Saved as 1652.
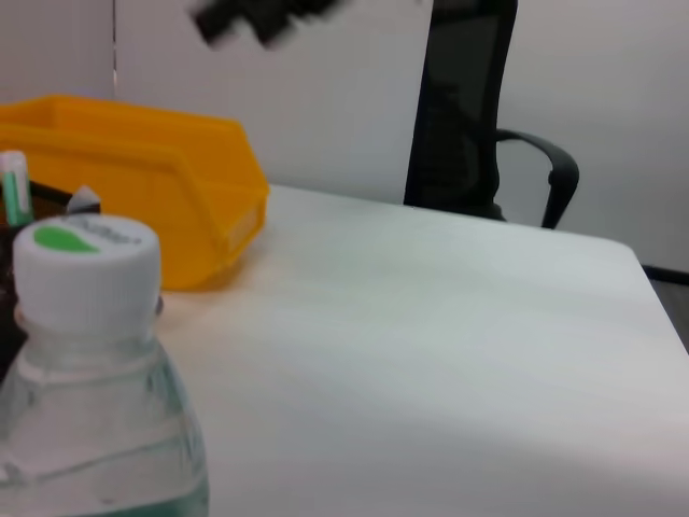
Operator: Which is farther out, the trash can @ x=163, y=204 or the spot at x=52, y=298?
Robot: trash can @ x=163, y=204
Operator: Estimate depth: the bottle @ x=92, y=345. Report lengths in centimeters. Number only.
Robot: 14.5
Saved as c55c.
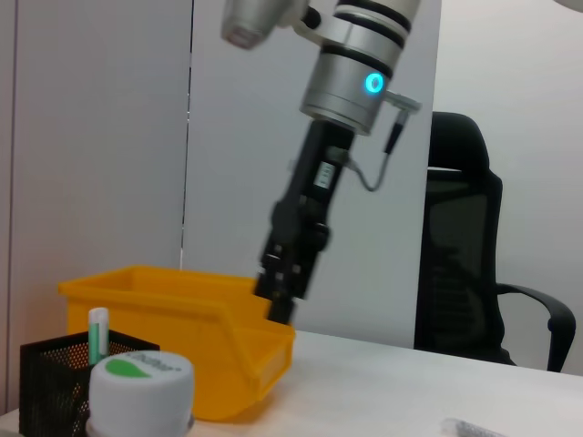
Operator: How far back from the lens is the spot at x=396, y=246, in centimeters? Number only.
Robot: 85.8
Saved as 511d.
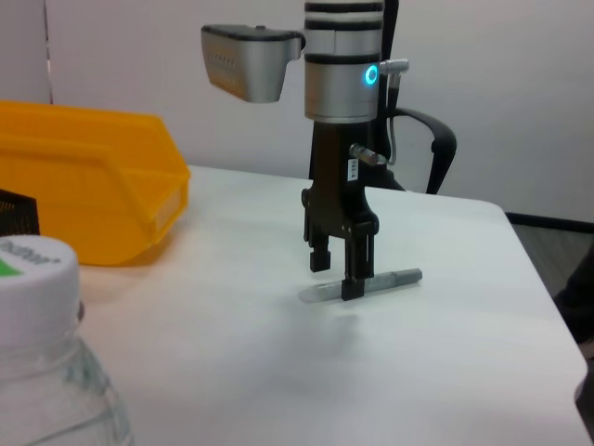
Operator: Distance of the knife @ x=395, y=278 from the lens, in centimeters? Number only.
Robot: 53.2
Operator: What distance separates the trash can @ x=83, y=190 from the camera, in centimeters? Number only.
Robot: 49.1
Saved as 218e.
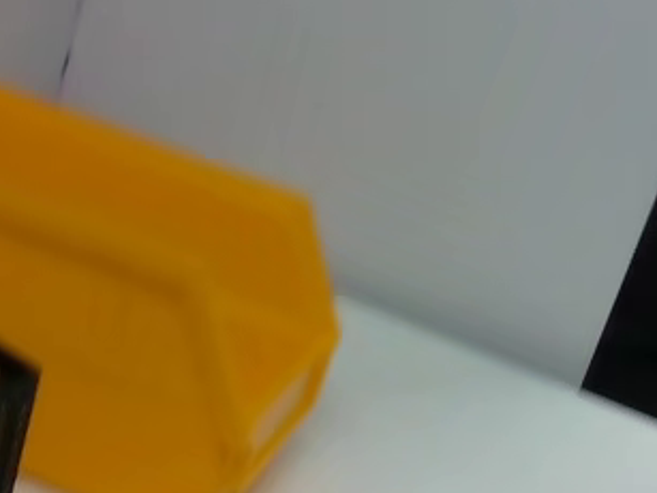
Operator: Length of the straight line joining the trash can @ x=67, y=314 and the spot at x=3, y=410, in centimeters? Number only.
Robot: 13.1
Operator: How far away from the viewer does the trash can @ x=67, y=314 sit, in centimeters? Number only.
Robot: 49.3
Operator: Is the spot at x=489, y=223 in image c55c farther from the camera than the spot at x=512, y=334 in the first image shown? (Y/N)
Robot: Y
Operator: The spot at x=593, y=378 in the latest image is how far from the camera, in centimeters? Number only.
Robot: 175.2
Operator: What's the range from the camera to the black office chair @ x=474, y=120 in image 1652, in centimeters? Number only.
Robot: 180.7
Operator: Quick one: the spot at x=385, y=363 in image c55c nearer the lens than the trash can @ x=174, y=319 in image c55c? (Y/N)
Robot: N
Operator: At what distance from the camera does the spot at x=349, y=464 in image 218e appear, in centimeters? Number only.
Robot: 62.6
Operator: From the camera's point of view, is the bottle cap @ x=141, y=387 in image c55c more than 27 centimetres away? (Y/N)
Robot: N
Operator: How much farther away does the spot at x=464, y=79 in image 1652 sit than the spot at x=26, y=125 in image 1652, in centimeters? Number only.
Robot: 122.1
